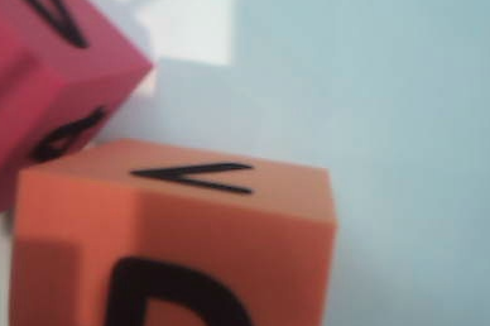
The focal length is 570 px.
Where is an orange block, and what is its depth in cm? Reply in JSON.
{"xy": [169, 265], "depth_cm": 9.0}
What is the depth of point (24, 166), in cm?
13.3
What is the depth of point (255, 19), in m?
0.15
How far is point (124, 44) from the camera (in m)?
0.15
